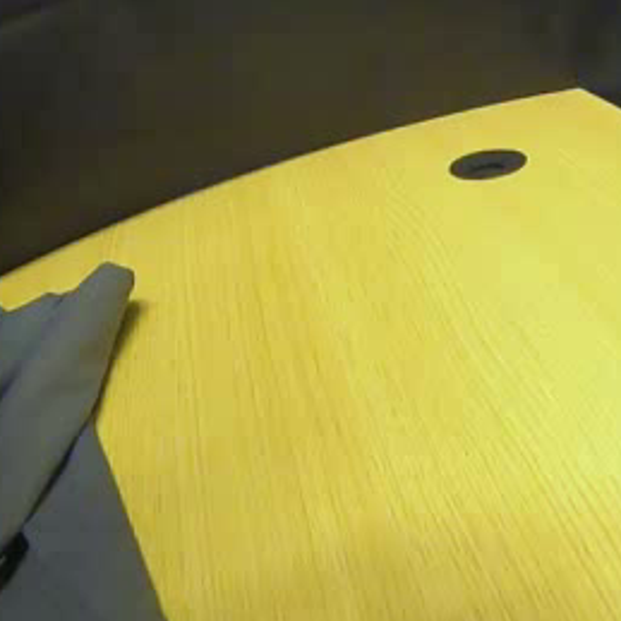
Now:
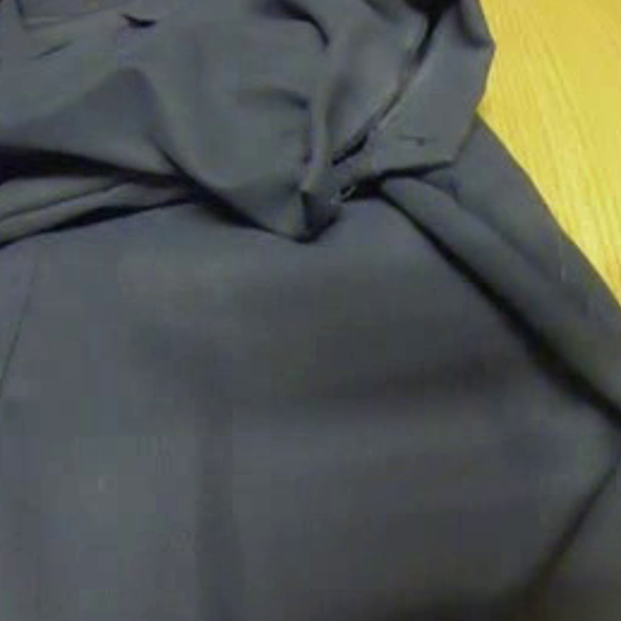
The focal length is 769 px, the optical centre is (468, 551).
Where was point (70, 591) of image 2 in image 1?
out of view
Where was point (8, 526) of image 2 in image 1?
out of view
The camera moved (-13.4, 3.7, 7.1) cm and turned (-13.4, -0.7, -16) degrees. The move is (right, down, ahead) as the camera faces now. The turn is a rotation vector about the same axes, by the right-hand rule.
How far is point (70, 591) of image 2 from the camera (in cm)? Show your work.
In image 1: out of view, so can't triangulate
Depth ≈ 16.1 cm
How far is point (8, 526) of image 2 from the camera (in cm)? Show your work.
In image 1: out of view, so can't triangulate
Depth ≈ 16.7 cm
